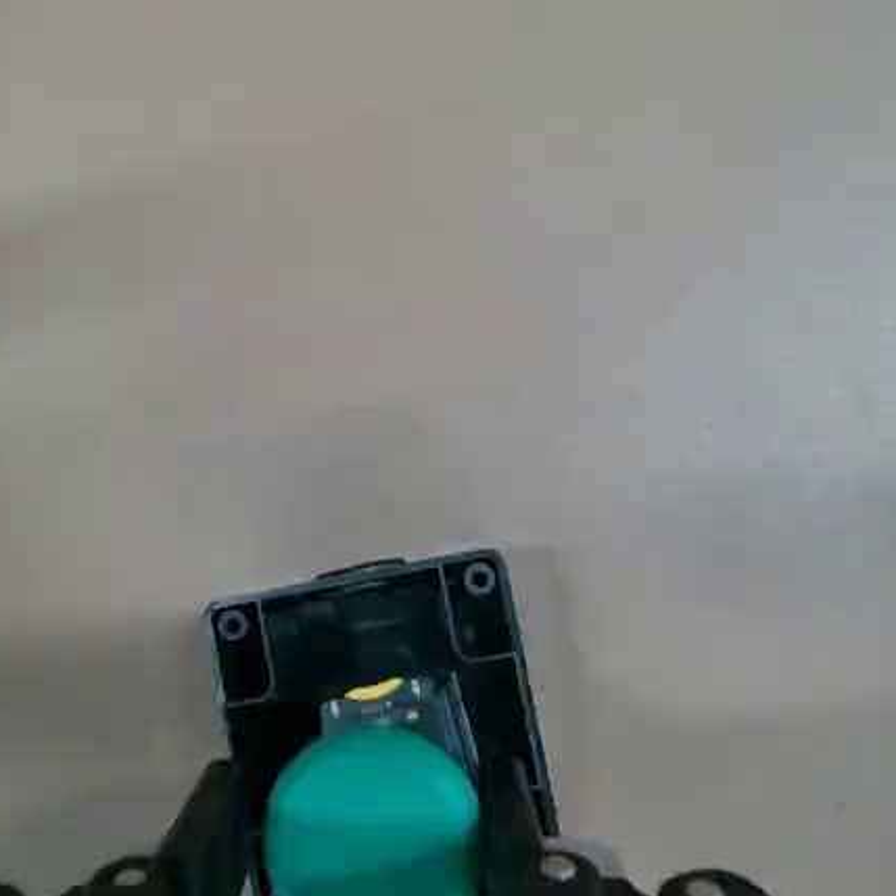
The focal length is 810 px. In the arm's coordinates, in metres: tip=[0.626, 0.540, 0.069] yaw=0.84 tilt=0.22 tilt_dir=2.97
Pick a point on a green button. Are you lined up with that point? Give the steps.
Green button: pixel (372, 842)
Going straight down, the gripper lands at: (369, 788)
Error right in the picture ≈ 0.003 m
Error up in the picture ≈ -0.005 m
Picture right, in the arm's axes = (cos(yaw), sin(yaw)) = (cos(0.84), sin(0.84)) = (0.667, 0.745)
Picture up, in the arm's axes = (-sin(yaw), cos(yaw)) = (-0.745, 0.667)
Move = error right × picture right + error up × picture up = 0.003 × (0.667, 0.745) + (-0.005) × (-0.745, 0.667) = (0.006, -0.001) m
Target = tip + move = (0.626, 0.540) + (0.006, -0.001) = (0.632, 0.539) m
Distance to move = √(0.006² + (-0.001)²) = 0.006 m
Lined up (within 0.02 m)? 0.006 < 0.02, so yes
